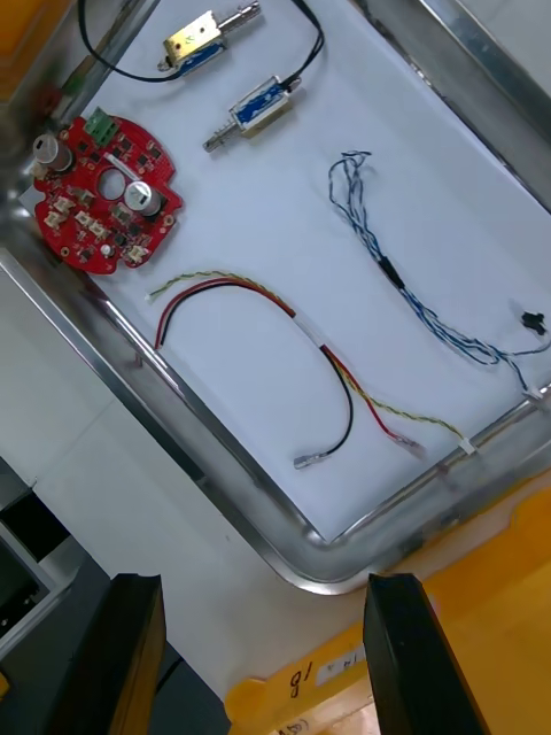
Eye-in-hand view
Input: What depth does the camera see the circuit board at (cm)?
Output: 27
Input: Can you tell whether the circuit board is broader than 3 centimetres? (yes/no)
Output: Yes.
